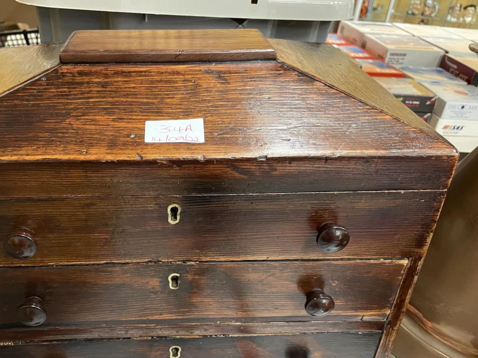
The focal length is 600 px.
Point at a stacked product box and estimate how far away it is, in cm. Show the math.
Position in the image: (402, 50)
Edge pixels: (360, 42), (441, 57)
Size in the image = sqrt((441 - 360)^2 + (57 - 42)^2) = 82 px
True size ≈ 12.0 cm
Distance from the camera = focal length * true size / size in the image = 600 * 12.0 / 82 = 87.8 cm
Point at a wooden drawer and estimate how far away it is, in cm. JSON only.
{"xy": [161, 237], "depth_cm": 45.3}
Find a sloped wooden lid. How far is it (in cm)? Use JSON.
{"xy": [182, 90], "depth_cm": 44.7}
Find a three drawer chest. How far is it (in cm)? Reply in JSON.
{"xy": [169, 220], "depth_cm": 44.4}
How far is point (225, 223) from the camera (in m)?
0.449
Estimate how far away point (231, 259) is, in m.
0.470
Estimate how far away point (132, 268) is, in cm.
46.9
